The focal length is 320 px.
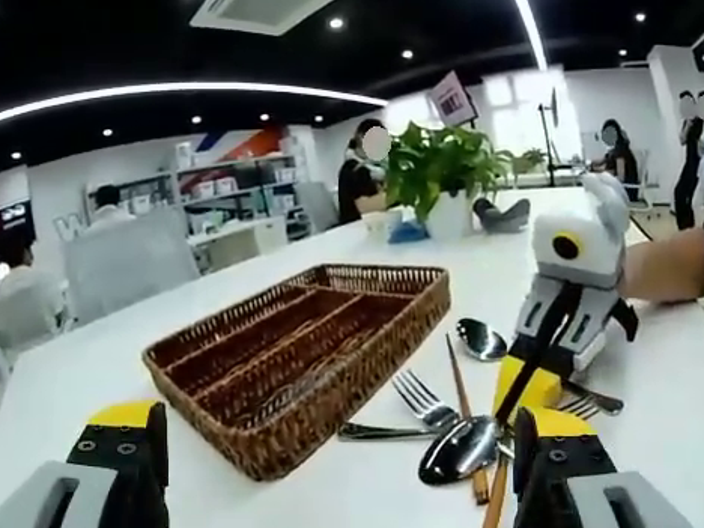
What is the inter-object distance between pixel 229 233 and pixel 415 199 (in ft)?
8.343

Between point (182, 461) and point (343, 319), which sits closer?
point (182, 461)

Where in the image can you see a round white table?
(297, 527)

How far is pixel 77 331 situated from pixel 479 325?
0.892 meters

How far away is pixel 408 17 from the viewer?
2580 millimetres

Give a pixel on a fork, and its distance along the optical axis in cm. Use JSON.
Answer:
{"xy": [417, 394], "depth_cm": 25.4}

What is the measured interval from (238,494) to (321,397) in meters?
0.100

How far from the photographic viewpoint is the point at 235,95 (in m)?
3.932

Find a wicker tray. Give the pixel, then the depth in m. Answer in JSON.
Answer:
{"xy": [297, 354], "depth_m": 0.315}

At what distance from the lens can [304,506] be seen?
0.529 ft

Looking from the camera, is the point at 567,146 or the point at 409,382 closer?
the point at 409,382

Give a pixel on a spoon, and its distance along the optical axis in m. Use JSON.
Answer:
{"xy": [459, 449], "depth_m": 0.181}

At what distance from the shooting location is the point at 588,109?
3319mm

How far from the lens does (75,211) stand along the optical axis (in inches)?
118.17

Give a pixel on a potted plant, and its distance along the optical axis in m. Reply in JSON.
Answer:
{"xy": [447, 173], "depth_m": 0.721}

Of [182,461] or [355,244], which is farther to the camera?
[355,244]

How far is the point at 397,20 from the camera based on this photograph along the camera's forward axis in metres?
2.634

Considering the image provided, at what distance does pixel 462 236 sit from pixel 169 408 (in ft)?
2.502

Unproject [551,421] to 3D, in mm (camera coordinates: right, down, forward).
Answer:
(68, 54, 82)

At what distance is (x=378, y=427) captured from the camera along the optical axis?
0.228 m

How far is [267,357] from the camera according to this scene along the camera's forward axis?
28.6 cm

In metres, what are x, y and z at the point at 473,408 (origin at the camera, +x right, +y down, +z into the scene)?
(0.099, 0.118, 0.227)
